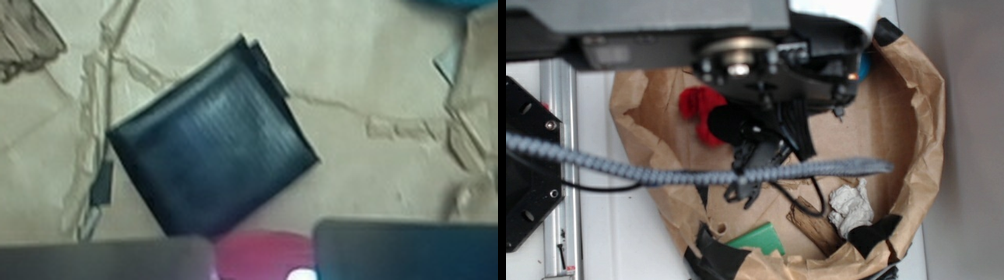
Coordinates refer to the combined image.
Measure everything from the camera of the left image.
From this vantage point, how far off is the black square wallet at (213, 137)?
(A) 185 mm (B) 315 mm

A

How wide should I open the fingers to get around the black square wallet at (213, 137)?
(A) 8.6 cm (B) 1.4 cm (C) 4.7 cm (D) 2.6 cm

C

